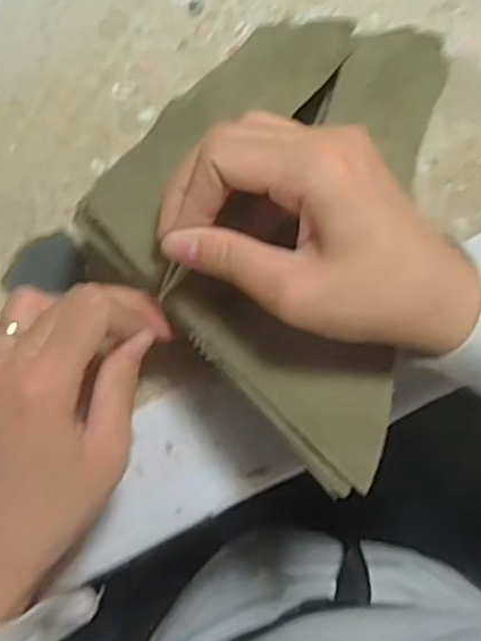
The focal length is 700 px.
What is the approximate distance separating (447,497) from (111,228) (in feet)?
1.15

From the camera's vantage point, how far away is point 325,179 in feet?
0.77

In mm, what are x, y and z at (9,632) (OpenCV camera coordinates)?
(-89, 118, 280)

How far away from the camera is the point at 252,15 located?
383 millimetres

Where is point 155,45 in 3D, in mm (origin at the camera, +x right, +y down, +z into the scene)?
(-47, -154, 378)

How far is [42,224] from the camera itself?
360 mm

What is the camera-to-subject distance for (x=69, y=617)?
0.33 metres

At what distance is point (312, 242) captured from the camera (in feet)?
0.82

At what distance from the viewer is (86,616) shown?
1.114 ft

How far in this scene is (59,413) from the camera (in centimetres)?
26.6

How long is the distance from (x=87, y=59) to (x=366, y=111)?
0.16 m

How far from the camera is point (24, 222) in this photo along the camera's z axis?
36.1 cm

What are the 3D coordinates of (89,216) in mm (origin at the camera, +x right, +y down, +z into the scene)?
(-64, -45, 294)

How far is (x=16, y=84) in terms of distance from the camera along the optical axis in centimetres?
36.9
